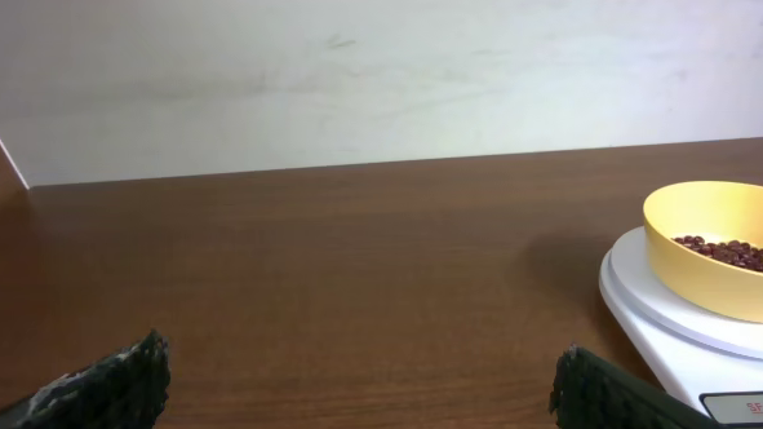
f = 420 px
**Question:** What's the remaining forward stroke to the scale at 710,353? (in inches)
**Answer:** 4.9 inches

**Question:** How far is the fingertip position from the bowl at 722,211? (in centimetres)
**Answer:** 35.8 centimetres

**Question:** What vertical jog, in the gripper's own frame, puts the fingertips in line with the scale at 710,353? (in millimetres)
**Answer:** 118 millimetres down

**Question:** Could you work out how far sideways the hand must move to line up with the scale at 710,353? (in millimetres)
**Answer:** 214 millimetres to the right

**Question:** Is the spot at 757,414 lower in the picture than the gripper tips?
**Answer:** yes

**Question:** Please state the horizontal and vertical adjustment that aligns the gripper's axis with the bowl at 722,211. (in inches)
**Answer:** 10.8 inches to the right, 2.5 inches down

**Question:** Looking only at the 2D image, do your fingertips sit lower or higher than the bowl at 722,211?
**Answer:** lower

